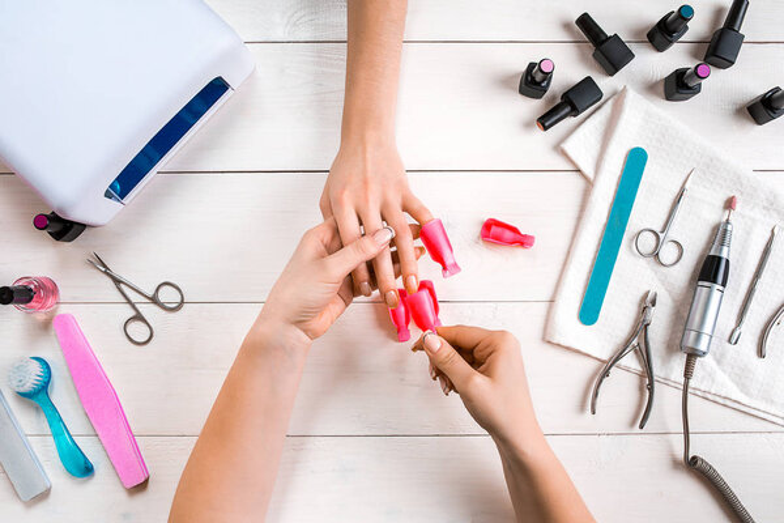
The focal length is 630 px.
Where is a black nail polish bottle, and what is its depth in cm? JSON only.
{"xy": [571, 103], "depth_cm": 59.3}
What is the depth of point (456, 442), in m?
0.593
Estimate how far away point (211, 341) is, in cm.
60.7
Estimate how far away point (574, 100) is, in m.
0.593
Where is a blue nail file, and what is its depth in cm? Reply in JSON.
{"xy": [613, 236], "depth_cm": 60.0}
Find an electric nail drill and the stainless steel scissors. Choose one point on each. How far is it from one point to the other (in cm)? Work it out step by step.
Electric nail drill: pixel (708, 293), depth ≈ 57.2 cm
Stainless steel scissors: pixel (143, 293), depth ≈ 60.6 cm
Offset across the image ≈ 52.7 cm
Depth offset = 60.6 - 57.2 = 3.4 cm
Distance = sqrt(offset across the image^2 + depth offset^2) = sqrt(52.7^2 + 3.4^2) = 52.8 cm
